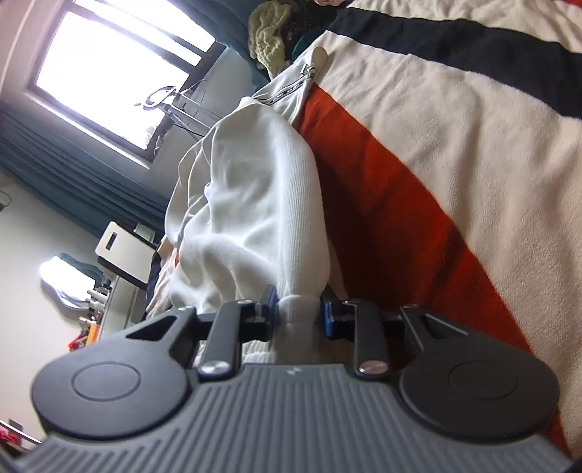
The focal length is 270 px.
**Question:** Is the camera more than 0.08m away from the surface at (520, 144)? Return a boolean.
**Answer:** True

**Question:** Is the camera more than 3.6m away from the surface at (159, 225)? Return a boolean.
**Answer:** False

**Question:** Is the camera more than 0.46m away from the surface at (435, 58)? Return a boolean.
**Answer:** False

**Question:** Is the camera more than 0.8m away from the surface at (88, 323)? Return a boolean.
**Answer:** True

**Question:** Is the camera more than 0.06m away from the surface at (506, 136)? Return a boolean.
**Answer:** True

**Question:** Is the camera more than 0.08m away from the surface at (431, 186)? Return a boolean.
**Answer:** True

